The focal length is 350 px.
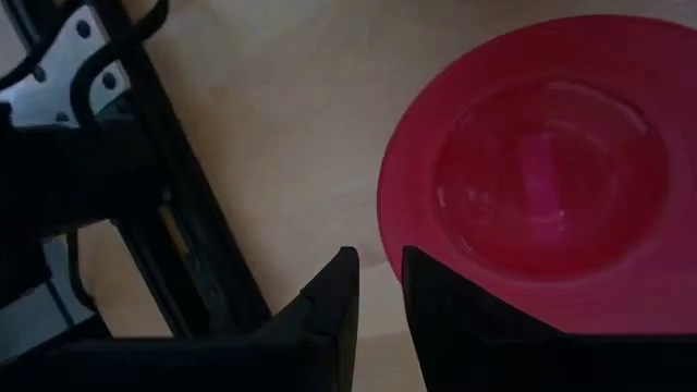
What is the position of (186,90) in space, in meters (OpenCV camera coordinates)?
(-0.101, -0.067, 0.215)

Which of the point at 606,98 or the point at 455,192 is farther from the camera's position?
the point at 455,192

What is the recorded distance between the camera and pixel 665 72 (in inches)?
5.03

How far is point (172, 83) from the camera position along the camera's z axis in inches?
8.56

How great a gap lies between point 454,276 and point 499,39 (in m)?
0.109

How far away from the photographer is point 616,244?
0.152m

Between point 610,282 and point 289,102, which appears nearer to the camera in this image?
point 610,282

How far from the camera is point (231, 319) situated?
216 millimetres

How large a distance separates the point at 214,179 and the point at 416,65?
0.471 feet

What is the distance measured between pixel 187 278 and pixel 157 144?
9.4 centimetres

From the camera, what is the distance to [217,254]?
221mm

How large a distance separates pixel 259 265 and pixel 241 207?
40 millimetres

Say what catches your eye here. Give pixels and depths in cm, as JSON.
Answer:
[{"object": "red bowl", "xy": [533, 174], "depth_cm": 15.7}]

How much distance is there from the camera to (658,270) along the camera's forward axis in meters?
0.150

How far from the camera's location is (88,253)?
298 millimetres

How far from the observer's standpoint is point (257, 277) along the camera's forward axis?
0.781 feet

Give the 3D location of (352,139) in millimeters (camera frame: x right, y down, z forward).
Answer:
(1, -31, 185)

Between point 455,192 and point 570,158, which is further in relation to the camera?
point 455,192
